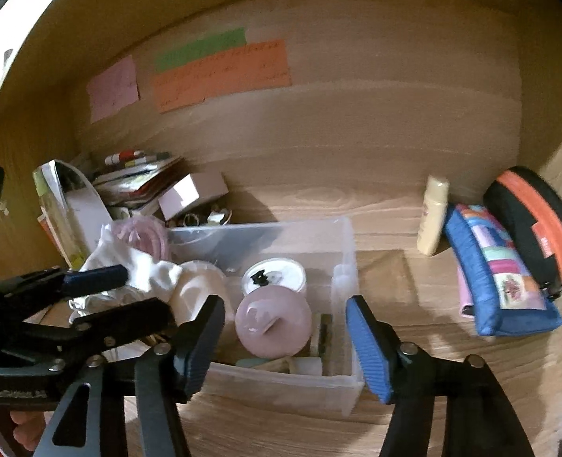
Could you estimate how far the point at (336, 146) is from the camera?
about 0.290 m
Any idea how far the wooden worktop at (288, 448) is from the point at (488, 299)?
about 0.199 m
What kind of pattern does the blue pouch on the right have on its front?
It has a patchwork of multicoloured blocks.
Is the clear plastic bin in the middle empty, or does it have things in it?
It has things in it.
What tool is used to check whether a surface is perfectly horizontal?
A spirit level
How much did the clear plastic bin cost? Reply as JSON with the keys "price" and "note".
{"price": null, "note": "The photo doesn't show what the bin cost."}
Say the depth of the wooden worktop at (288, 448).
about 0.125 m
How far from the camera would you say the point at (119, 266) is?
about 0.159 m
